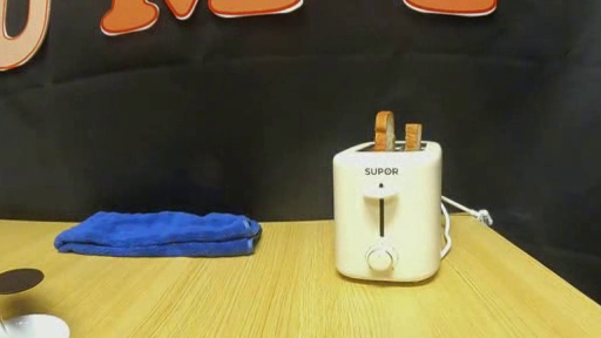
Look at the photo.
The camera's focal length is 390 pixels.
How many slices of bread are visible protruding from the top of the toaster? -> Two slices
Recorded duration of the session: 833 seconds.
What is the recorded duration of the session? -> The recorded duration of the session is 833 seconds.
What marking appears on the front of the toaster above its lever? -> The word "SUPOR" is printed in dark capital letters.
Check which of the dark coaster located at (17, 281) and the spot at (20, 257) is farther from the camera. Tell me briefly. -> The spot at (20, 257).
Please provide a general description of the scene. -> A white toaster with bread in its slots stands on a light wooden table, with a folded blue cloth to its left. A dark round object and a white round object are partly visible at the left edge. Behind the table hangs a black backdrop bearing large orange shapes with white outlines.
